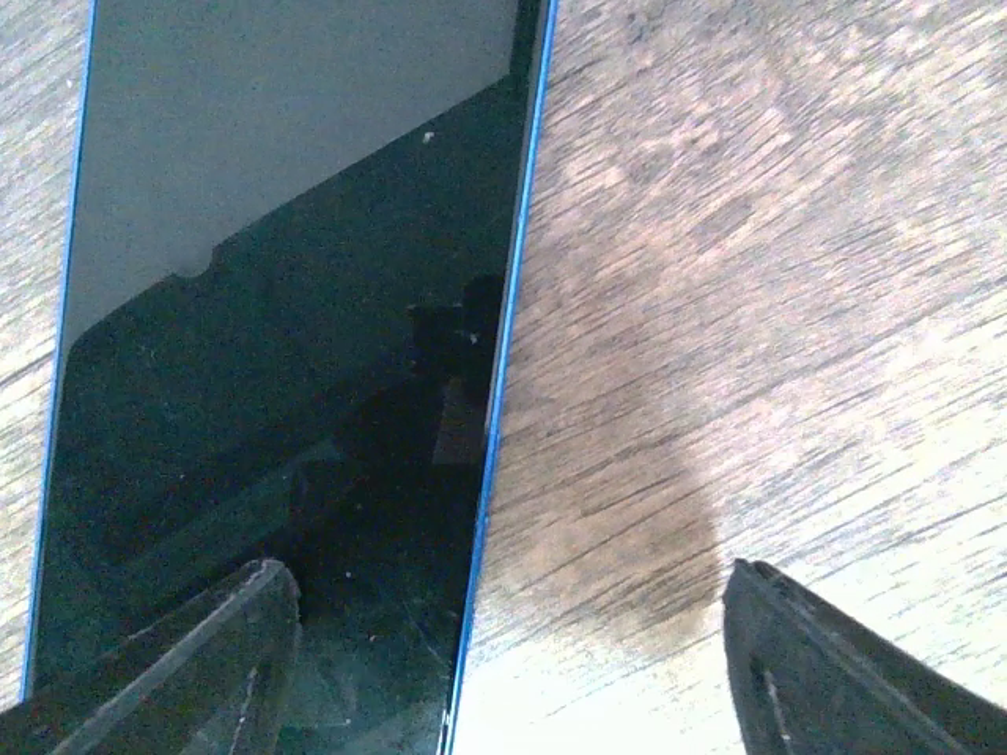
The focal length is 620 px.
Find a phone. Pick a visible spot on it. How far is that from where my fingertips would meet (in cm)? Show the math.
Where the fingertips would meet: pixel (510, 599), depth ~ 9.5 cm
Phone: pixel (302, 181), depth ~ 9.6 cm
Ahead = object depth - fingertip depth = 9.6 - 9.5 = 0.1 cm
Right of the fingertips ~ -3.3 cm
Down from the fingertips ~ -6.5 cm
Straight-line distance = sqrt(ahead**2 + right**2 + down**2) = sqrt(0.1**2 + (-3.3)**2 + (-6.5)**2) = 7.3 cm
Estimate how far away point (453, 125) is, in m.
0.096
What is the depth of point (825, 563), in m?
0.103
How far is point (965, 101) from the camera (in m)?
0.099
